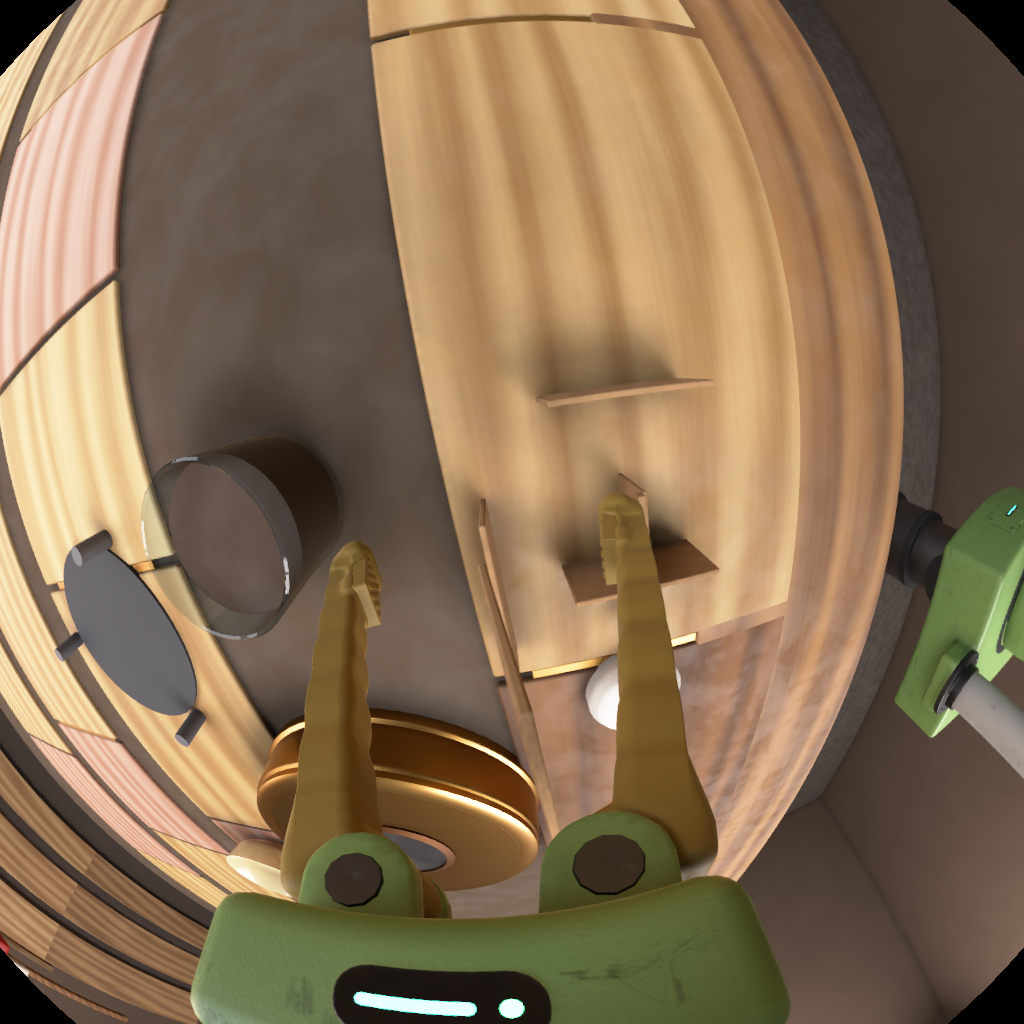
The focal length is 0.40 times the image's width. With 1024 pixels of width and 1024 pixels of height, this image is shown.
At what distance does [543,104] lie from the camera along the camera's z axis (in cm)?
14.6

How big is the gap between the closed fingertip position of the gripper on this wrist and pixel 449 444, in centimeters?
6.4

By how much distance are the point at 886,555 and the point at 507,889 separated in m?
0.64

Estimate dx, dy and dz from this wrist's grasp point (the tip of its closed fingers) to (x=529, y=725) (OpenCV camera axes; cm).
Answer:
(1.5, 3.0, -9.9)

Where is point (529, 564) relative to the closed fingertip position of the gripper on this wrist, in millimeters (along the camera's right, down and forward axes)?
(21, 17, 60)

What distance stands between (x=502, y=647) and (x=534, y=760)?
2.9 cm

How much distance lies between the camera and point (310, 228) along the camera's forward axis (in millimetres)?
170

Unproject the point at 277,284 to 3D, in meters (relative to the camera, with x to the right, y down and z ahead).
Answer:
(-0.134, -0.130, 0.179)

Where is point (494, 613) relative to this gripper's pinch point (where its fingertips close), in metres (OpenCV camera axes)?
(0.006, 0.015, -0.063)

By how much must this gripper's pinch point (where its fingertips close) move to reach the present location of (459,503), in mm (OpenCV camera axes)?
(-18, -18, 46)

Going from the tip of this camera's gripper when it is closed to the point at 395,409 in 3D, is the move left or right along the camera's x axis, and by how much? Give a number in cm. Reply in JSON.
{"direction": "left", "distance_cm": 5.2}

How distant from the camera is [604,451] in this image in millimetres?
214

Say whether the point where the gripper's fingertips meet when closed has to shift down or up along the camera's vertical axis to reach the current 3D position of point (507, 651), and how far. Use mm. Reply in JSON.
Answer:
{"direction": "down", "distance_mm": 20}

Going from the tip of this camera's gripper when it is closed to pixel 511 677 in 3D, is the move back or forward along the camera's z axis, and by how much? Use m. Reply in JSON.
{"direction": "back", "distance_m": 0.089}

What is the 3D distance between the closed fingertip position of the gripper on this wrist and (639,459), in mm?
102

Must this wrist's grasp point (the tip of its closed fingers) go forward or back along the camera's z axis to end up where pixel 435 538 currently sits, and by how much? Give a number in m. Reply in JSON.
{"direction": "forward", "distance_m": 0.060}

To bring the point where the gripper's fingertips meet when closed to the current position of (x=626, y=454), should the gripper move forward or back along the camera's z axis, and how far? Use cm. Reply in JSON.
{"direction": "forward", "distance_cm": 4.3}

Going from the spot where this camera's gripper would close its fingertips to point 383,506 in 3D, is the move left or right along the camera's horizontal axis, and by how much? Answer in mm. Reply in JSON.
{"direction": "left", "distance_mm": 63}

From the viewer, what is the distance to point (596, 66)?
5.30 inches

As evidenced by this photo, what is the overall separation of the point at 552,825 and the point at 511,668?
0.05 m
